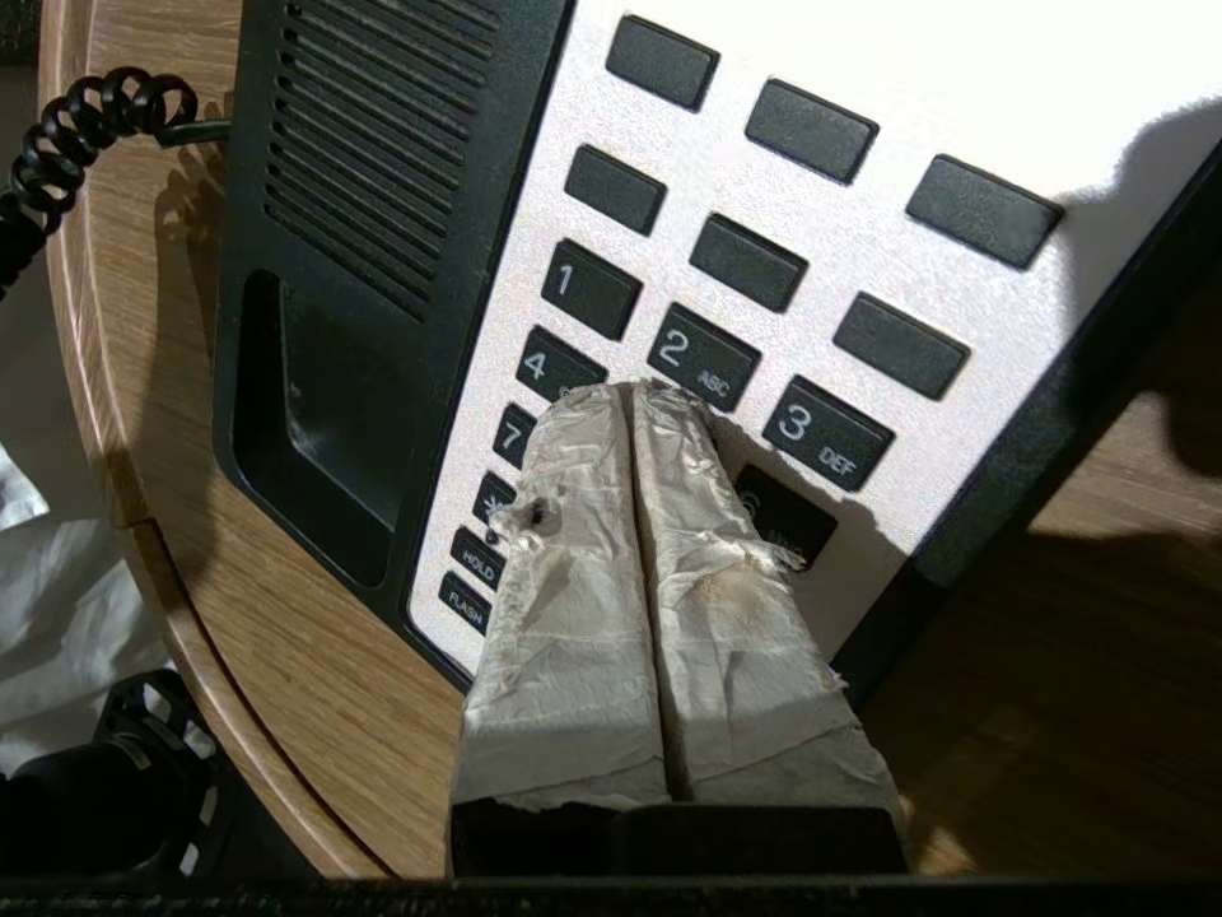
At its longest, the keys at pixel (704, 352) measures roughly 1.4 cm.
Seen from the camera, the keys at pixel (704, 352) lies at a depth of 11.2 cm.
